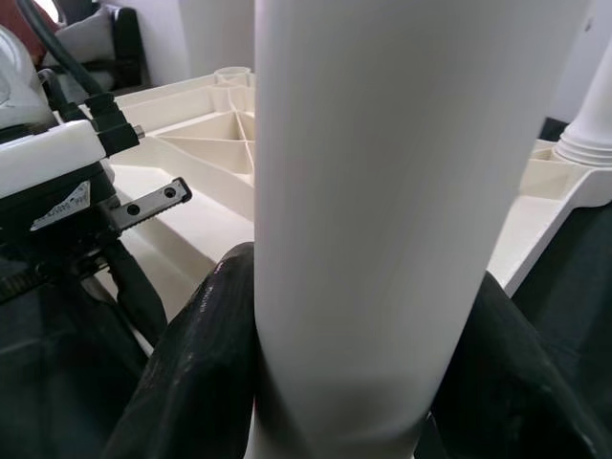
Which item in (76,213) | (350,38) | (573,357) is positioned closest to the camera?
(350,38)

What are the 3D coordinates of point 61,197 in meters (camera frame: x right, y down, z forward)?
(-0.093, -0.011, 0.147)

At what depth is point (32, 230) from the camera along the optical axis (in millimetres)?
145

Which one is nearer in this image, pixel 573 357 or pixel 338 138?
pixel 338 138

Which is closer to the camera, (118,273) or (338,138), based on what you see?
(338,138)

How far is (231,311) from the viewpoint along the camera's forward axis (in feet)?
0.20

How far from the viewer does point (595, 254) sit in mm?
294

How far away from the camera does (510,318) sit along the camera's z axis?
0.200 feet

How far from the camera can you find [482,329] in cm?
6.0

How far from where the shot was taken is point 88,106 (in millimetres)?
174

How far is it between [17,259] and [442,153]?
186 millimetres

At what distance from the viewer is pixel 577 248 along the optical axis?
0.30m

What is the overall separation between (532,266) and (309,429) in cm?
27.1

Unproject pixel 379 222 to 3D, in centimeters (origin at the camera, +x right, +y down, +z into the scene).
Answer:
(1.0, -0.1, 5.2)

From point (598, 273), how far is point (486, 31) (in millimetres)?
305

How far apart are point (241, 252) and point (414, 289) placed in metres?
0.04

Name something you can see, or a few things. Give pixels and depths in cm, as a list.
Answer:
- tube [382, 191]: 5.3 cm

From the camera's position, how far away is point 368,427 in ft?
0.20
